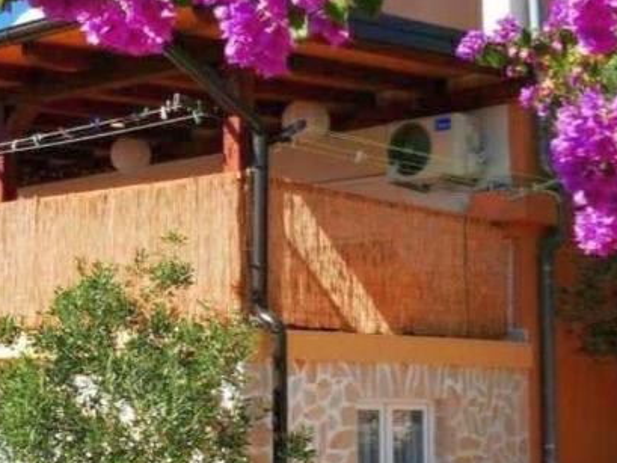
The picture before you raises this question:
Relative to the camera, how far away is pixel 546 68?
986cm

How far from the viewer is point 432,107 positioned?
534 inches

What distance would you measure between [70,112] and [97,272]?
4.79 metres

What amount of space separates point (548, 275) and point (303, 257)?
330 cm

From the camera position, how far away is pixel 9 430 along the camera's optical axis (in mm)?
9596

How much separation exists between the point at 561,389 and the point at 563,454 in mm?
624

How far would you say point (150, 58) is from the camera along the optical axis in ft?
38.9

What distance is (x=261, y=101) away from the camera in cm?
1407

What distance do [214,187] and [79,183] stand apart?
7.53m

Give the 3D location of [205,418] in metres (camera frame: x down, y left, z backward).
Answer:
(1.27, 0.70, -9.55)

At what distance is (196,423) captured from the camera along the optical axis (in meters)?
9.48

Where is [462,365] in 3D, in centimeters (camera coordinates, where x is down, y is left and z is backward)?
(119, -136, -1241)

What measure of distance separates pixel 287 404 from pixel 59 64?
374 centimetres

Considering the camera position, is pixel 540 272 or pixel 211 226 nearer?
pixel 211 226

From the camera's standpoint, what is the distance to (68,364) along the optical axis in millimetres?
9778

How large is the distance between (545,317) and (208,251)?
4.11 meters

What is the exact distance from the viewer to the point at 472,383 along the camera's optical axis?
12.6m

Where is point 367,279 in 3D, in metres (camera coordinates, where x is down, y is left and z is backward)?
(0.40, -0.49, -11.59)

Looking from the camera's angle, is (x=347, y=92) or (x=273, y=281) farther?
(x=347, y=92)

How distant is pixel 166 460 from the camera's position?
31.1 feet

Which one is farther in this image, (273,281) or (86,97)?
(86,97)
